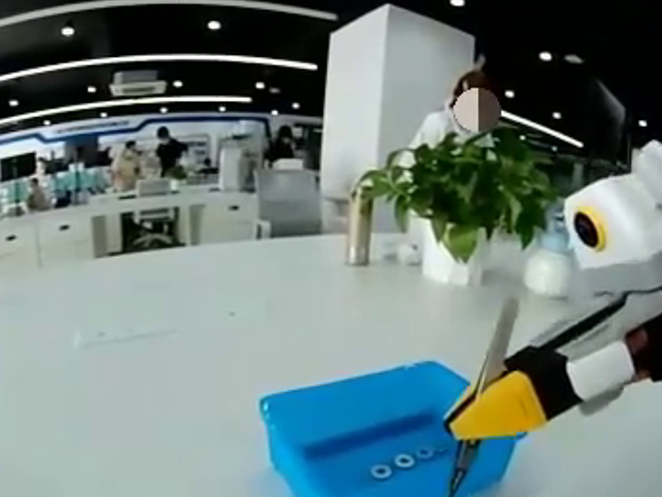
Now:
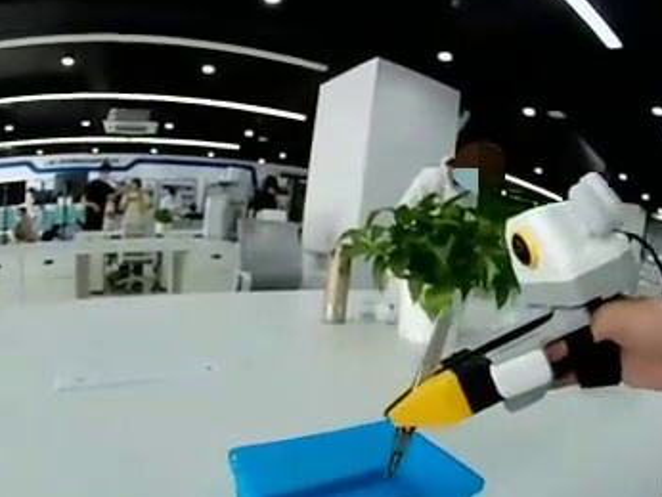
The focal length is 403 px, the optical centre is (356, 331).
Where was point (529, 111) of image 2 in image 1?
[545, 56]
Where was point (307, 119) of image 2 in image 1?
[318, 68]
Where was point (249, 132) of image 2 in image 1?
[260, 85]
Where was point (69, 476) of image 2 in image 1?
[93, 434]
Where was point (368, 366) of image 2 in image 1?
[394, 307]
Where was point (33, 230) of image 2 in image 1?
[46, 199]
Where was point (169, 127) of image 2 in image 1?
[178, 85]
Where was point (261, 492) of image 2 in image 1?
[295, 442]
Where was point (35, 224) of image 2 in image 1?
[48, 193]
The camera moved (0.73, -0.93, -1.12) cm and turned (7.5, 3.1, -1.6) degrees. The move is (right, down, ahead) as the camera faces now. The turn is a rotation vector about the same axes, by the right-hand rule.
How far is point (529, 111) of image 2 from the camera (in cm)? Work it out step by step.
Same point in image 1: (545, 56)
Lens distortion: too large to triangulate
Depth ≈ 336.1 cm
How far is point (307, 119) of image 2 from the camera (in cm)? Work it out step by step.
Same point in image 1: (318, 68)
Lens distortion: too large to triangulate
Depth ≈ 471.9 cm
